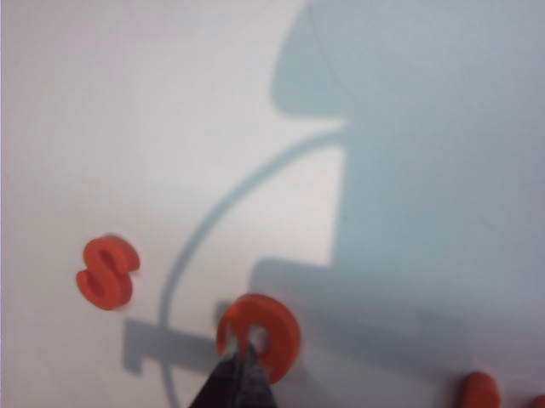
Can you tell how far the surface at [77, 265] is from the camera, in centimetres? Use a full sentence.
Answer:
The z-distance from the camera to the surface at [77, 265] is 13.6 centimetres.
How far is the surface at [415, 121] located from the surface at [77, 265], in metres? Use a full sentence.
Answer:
A straight line from the surface at [415, 121] to the surface at [77, 265] would be 0.119 metres long.
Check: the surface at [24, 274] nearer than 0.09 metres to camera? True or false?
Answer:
false
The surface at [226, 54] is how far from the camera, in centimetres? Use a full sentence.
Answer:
The range from the camera to the surface at [226, 54] is 10.8 centimetres.
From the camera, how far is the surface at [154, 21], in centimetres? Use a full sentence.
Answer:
Relative to the camera, the surface at [154, 21] sits at a depth of 11.5 centimetres.
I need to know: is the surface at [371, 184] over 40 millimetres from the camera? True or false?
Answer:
true
